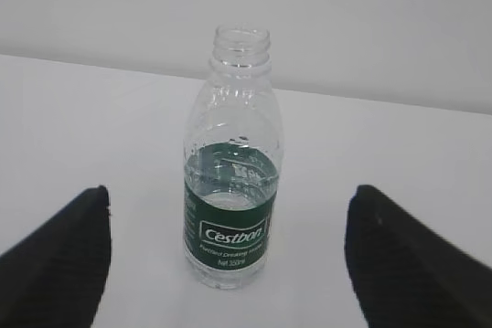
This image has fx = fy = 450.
Operator: Do you know how far the fingertips are from the bottle in meters? Leave out the unit.
Robot: 0.120
